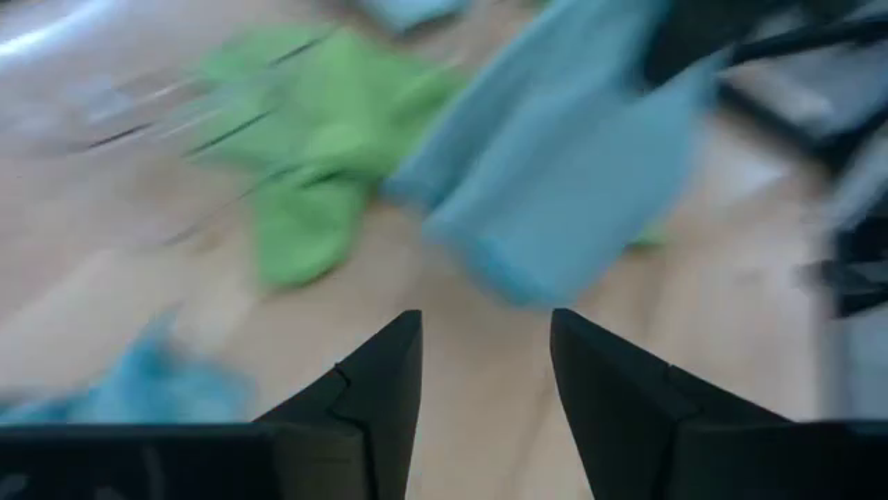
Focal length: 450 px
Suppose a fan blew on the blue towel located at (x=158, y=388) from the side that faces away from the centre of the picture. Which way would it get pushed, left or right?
right
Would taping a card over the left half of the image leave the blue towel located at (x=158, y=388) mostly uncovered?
no
